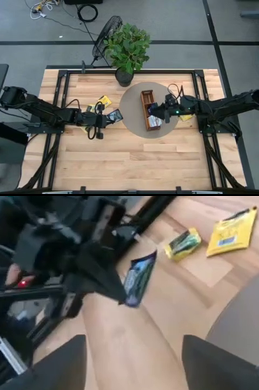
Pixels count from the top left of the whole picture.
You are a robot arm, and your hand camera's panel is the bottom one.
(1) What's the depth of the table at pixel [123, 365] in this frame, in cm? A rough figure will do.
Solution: ~41 centimeters.
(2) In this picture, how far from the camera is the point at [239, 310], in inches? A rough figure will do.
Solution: ~12 inches.
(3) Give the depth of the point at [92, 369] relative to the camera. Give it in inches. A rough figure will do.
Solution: ~18 inches.
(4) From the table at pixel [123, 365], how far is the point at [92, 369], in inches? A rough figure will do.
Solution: ~3 inches.
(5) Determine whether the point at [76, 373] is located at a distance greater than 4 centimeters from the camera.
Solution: Yep.
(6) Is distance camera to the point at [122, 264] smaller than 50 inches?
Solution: Yep.
